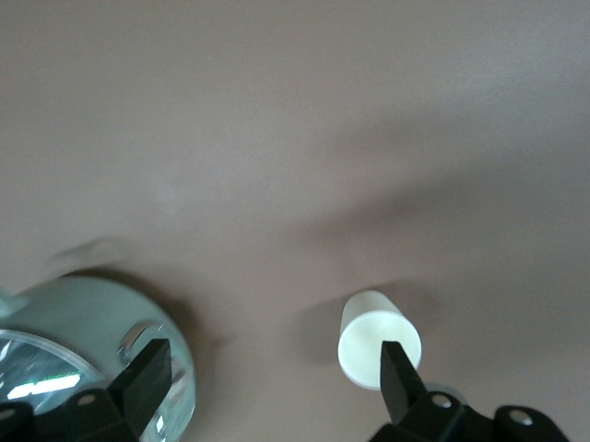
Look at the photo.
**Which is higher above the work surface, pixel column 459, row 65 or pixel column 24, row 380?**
pixel column 24, row 380

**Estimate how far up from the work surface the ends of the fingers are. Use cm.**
23.9 centimetres

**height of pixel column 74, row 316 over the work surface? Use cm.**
9.6 centimetres

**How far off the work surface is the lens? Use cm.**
38.8 centimetres

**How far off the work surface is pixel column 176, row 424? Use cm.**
9.0 centimetres

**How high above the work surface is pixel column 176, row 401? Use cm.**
8.7 centimetres

